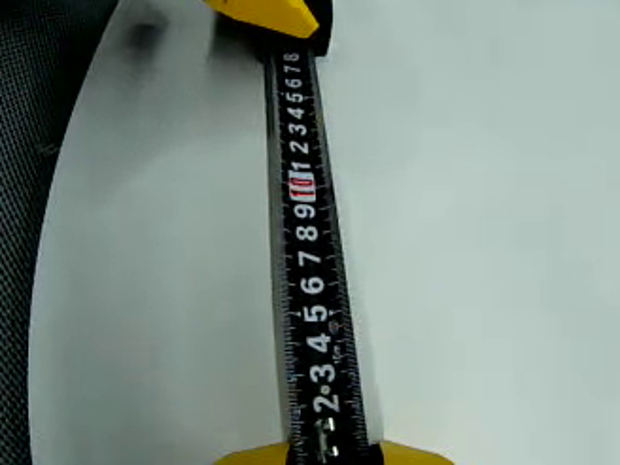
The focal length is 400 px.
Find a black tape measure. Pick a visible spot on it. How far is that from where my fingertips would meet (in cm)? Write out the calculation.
Where the fingertips would meet: at (346, 428), depth ~ 12.5 cm
Black tape measure: at (327, 437), depth ~ 10.7 cm
Ahead = object depth - fingertip depth = 10.7 - 12.5 = -1.8 cm
Right of the fingertips ~ -0.6 cm
Down from the fingertips ~ -0.6 cm
Straight-line distance = sqrt(ahead**2 + right**2 + down**2) = sqrt((-1.8)**2 + (-0.6)**2 + (-0.6)**2) = 2.0 cm
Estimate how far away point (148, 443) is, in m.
0.127
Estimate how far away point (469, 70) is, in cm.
18.8
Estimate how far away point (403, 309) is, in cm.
14.4
